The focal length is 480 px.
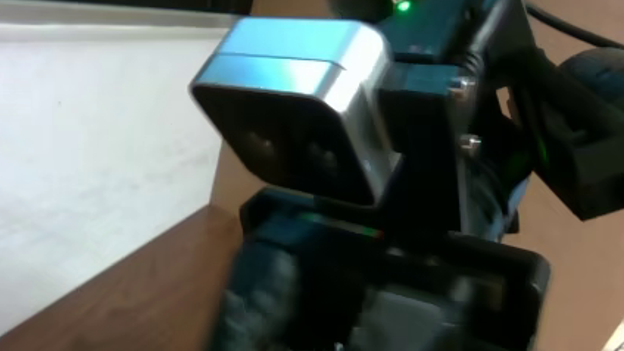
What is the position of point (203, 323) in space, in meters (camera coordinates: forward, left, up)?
(0.690, 0.158, -0.218)

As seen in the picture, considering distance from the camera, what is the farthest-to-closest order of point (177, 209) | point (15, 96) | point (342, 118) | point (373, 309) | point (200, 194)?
point (200, 194) → point (177, 209) → point (15, 96) → point (373, 309) → point (342, 118)

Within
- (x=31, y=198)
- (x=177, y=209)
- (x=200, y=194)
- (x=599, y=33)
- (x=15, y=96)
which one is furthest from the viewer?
(x=200, y=194)

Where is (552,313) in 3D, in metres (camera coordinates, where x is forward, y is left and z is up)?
(0.866, -0.446, -0.257)

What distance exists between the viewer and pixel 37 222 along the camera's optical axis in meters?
0.56

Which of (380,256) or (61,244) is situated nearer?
(380,256)

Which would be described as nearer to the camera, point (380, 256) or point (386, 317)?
point (386, 317)

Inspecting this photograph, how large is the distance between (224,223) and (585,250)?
669 mm

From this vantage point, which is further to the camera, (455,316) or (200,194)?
(200,194)

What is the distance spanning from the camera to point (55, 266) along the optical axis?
614mm

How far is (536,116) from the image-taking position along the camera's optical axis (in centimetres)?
19.5

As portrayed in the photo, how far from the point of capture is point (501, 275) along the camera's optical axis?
0.13m

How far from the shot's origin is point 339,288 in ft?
0.46

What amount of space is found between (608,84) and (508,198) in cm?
6.2

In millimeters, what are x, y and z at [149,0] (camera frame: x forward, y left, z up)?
(710, 236, 254)

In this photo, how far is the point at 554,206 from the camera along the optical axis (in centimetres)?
80.6

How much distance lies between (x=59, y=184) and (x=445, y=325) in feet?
1.85

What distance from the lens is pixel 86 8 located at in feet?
1.87

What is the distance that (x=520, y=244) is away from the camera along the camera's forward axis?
84.4 centimetres

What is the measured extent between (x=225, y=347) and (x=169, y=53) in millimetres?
631

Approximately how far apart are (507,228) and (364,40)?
0.380 feet

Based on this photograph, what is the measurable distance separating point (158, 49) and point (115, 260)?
33.2 cm

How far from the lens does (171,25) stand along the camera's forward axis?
26.87 inches
